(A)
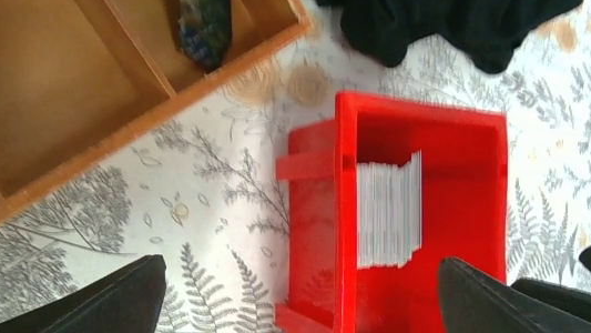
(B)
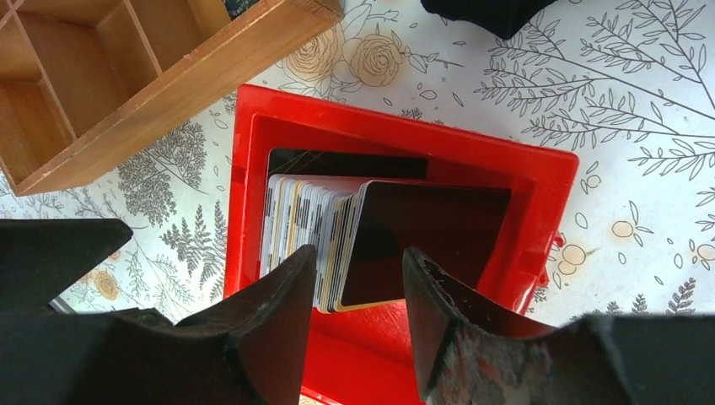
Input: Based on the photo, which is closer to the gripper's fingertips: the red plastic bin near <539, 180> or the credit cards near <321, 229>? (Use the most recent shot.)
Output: the credit cards
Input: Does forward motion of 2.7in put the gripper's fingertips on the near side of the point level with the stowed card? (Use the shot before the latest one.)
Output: yes
